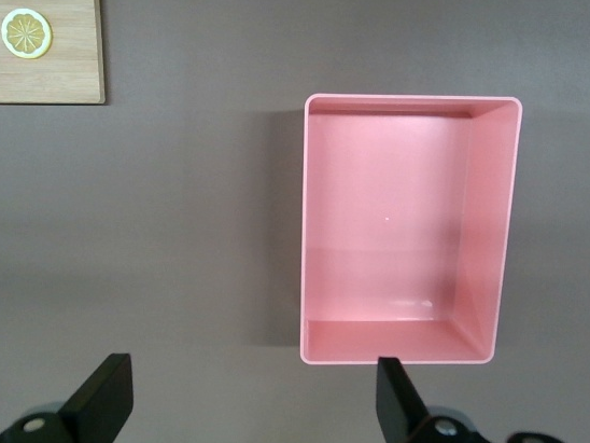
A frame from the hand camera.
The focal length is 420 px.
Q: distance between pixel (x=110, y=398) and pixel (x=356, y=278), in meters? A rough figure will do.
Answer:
It's about 0.49 m.
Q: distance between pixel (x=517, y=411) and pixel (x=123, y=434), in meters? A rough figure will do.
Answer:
It's about 0.61 m.
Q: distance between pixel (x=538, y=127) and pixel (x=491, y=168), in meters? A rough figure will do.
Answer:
It's about 0.12 m.
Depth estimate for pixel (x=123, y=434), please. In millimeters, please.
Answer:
Its depth is about 638 mm.
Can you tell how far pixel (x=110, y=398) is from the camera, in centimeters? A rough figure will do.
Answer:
Looks like 13 cm.
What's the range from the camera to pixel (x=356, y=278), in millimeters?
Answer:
I'd say 600 mm.
